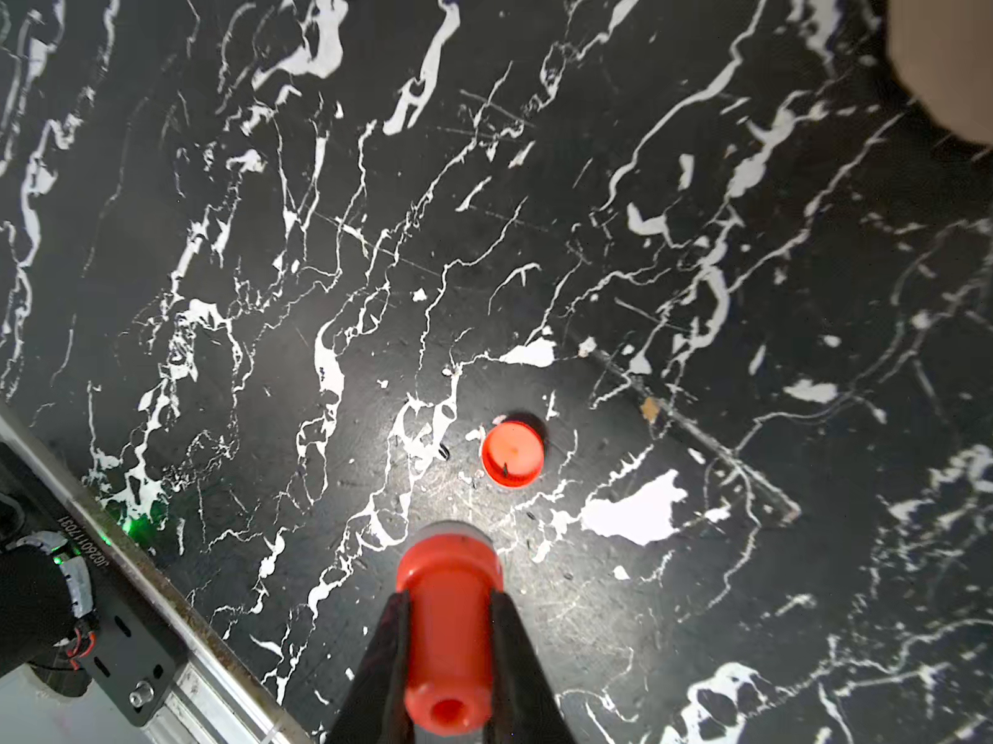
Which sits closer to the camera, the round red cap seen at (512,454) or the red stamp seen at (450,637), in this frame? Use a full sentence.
Checking the round red cap seen at (512,454) against the red stamp seen at (450,637), the one with less depth is the red stamp.
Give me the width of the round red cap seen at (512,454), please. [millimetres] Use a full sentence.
The round red cap seen at (512,454) is approximately 27 millimetres in width.
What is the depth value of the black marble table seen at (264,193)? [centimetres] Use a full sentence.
Looking through the camera, the black marble table seen at (264,193) is about 20.2 centimetres away.
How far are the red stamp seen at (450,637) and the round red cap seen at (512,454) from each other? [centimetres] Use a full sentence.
From the red stamp seen at (450,637) to the round red cap seen at (512,454) it is 10.6 centimetres.
